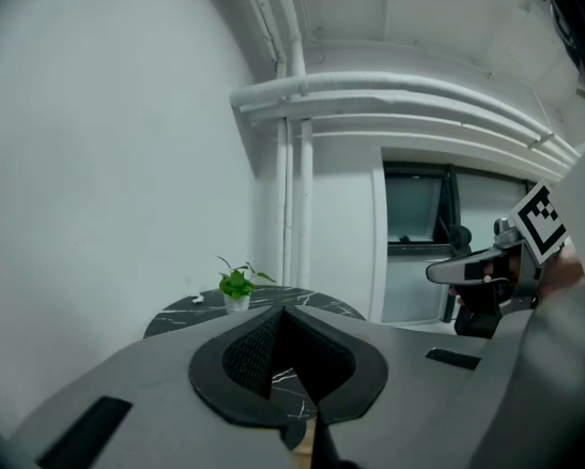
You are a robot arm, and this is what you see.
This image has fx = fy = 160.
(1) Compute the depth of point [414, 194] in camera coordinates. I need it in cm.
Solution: 148.8 cm
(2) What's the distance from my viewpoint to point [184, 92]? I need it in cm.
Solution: 52.8 cm
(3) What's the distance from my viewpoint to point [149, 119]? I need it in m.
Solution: 0.400 m
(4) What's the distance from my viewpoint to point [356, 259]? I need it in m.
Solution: 1.262 m
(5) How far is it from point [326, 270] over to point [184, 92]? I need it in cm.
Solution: 146.5 cm
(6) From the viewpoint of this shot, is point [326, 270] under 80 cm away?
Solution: No
